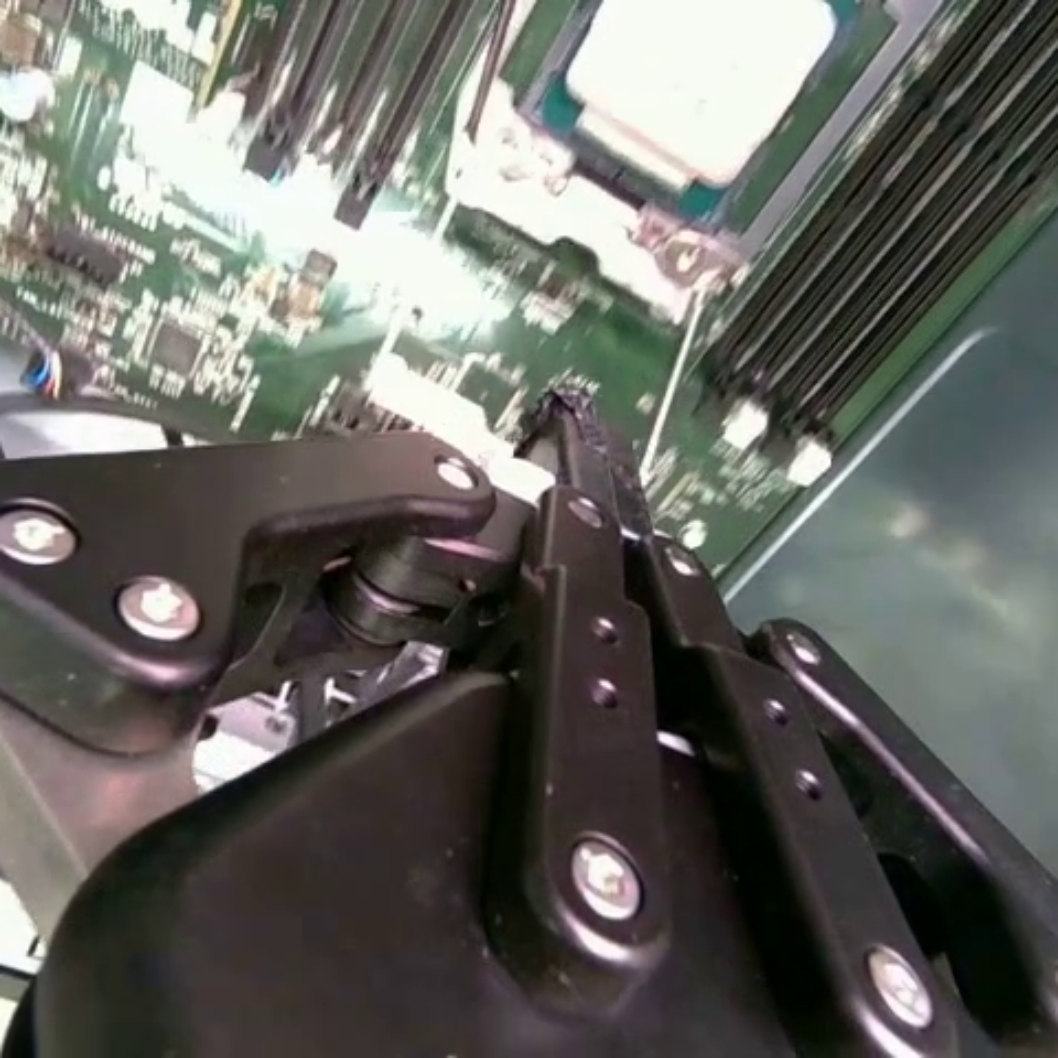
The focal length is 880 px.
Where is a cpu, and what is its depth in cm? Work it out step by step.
Pixel: (704, 78)
Edge pixels: (569, 93), (796, 93)
Size in pixels = 796 - 569 = 227 px
Actual size ≈ 4.7 cm
Depth = focal length * actual size / size in pixels = 880 * 4.7 / 227 = 18.2 cm
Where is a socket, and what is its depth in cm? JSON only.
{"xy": [657, 234], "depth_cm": 19.9}
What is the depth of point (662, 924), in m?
0.06
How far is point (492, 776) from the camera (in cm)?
7.9
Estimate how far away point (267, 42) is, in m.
0.18
